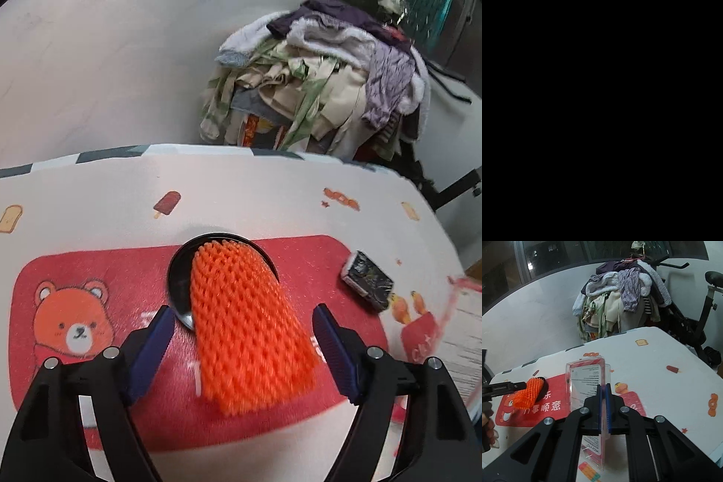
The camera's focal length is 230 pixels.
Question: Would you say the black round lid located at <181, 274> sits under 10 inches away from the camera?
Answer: Yes

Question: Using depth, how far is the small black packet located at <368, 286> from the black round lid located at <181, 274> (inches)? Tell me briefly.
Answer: Around 7.1 inches, point to point.

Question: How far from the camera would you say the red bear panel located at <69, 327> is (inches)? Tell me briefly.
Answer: About 5.5 inches.

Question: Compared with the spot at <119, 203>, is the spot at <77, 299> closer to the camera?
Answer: Yes

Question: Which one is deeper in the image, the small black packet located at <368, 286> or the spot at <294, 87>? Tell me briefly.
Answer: The farther one is the spot at <294, 87>.

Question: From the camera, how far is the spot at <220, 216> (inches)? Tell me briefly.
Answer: It's roughly 9.5 inches from the lens.

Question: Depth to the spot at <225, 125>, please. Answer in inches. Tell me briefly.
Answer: Roughly 31.9 inches.

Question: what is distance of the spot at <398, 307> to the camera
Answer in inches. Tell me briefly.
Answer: The spot at <398, 307> sits about 8.7 inches away.

